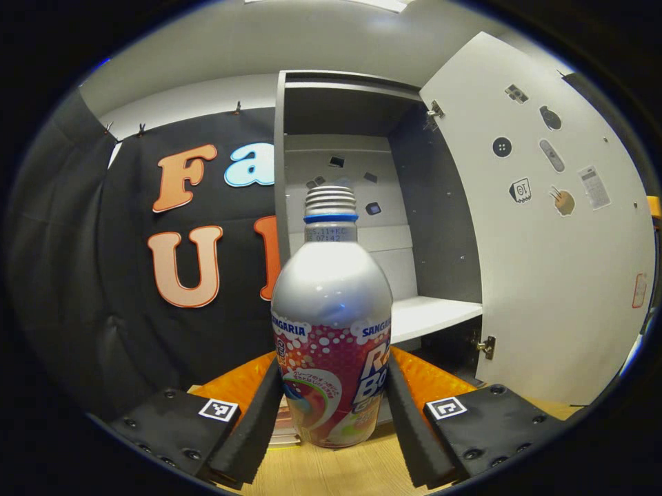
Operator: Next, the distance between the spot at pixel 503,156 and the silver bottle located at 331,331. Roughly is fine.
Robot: 39cm
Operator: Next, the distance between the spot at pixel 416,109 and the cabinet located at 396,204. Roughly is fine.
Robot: 33cm
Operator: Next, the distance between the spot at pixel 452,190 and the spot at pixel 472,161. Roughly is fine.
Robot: 10cm
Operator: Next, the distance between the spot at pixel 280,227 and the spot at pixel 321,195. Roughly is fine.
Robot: 19cm
